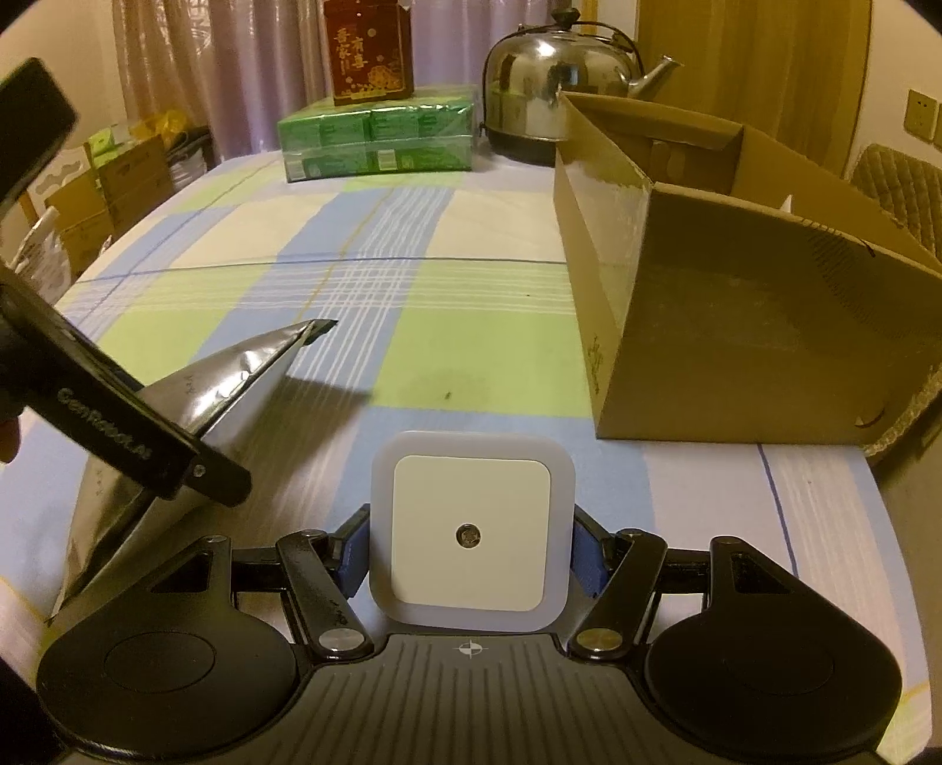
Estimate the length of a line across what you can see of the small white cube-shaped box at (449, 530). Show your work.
Actual size ≈ 5.6 cm
Opposite edges: (370, 528), (571, 535)
Apparent size = √((571 − 370)² + (535 − 528)²) = 201 px
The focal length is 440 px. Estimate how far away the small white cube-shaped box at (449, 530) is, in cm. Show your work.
Depth = focal length × actual size ÷ apparent size = 440 × 5.6 ÷ 201 = 12.3 cm
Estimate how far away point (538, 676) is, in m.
0.050
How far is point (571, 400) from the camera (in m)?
0.232
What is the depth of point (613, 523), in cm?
18.0
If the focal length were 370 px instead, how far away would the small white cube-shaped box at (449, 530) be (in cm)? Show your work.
Depth = focal length × actual size ÷ apparent size = 370 × 5.6 ÷ 201 = 10.3 cm
